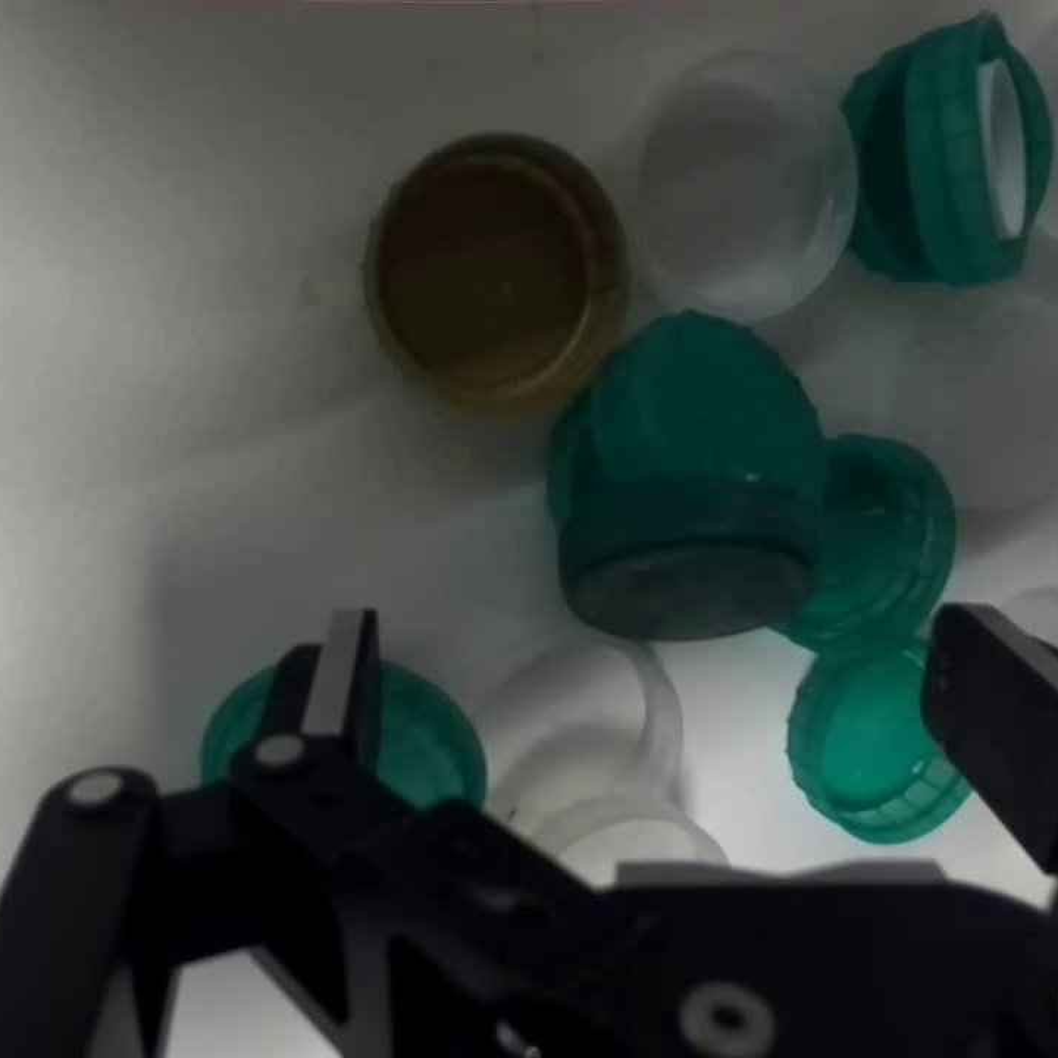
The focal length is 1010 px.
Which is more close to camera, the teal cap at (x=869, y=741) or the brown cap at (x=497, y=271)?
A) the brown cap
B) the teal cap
A
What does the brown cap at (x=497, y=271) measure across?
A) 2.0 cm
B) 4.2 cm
B
